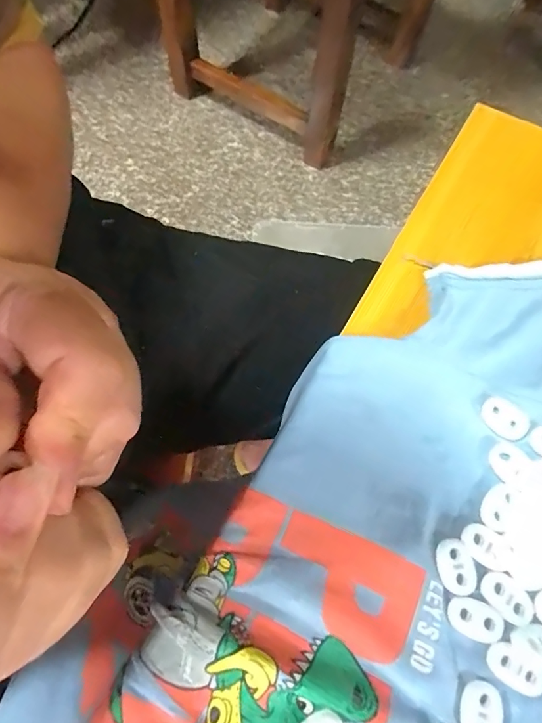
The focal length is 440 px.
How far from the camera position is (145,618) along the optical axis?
234mm

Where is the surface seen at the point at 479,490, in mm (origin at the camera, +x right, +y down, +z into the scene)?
(98, 61, 213)

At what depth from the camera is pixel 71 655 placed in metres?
0.224

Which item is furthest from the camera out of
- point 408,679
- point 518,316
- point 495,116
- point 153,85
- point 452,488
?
point 153,85

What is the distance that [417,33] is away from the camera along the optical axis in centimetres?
107.3

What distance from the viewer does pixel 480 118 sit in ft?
1.001

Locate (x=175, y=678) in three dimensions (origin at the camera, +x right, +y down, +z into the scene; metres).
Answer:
(-0.041, 0.133, 0.185)

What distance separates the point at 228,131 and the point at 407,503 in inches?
39.91

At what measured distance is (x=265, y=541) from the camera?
20.4cm

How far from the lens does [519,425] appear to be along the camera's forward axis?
0.223 metres

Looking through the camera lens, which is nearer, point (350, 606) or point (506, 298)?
point (350, 606)

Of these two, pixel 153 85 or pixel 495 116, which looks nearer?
pixel 495 116

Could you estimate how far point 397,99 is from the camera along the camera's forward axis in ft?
3.416

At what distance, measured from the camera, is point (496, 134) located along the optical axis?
31.5 cm

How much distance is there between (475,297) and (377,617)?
0.167m

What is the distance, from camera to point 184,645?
7.20 inches

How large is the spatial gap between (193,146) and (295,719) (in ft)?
3.445

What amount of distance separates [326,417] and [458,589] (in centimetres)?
9.3

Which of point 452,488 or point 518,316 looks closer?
point 452,488

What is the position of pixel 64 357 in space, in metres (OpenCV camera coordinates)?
(-0.057, -0.001, 0.117)

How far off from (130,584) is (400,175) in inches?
37.36

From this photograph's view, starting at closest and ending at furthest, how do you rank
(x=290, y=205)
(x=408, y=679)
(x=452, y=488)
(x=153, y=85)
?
(x=408, y=679) < (x=452, y=488) < (x=290, y=205) < (x=153, y=85)

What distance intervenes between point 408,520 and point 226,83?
1.103m
